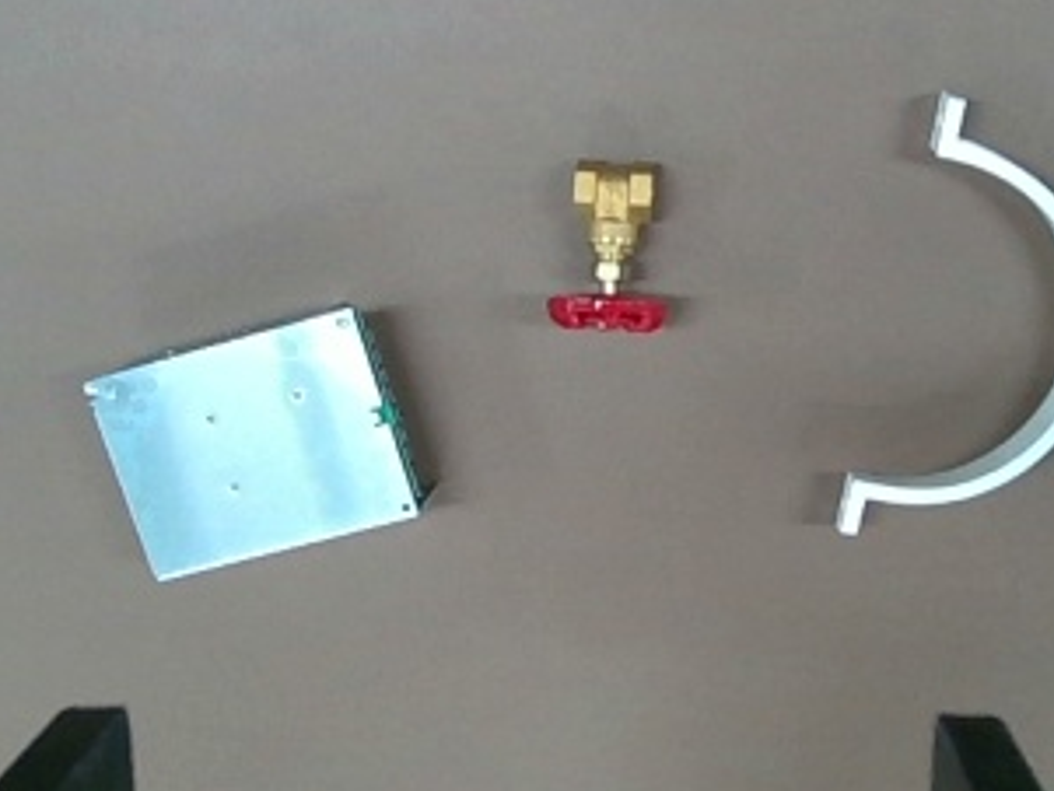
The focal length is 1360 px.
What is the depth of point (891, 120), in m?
0.595
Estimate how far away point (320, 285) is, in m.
0.626
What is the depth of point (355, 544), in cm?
64.8
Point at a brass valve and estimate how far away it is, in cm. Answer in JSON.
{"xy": [611, 190], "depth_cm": 58.5}
